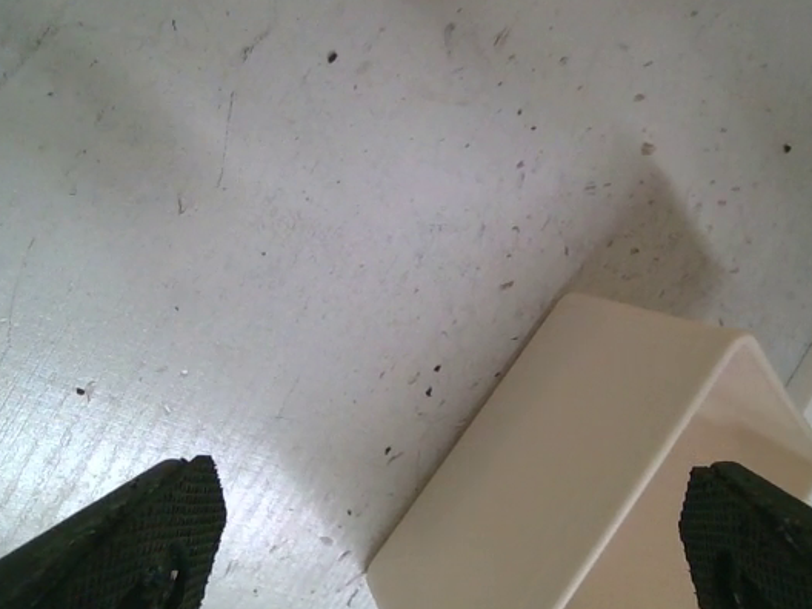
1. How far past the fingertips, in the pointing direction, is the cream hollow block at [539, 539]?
roughly 2.0 in
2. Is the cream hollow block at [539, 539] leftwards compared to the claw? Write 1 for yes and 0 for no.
0
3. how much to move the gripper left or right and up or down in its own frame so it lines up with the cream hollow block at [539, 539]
right 0.9 in / down 2.6 in
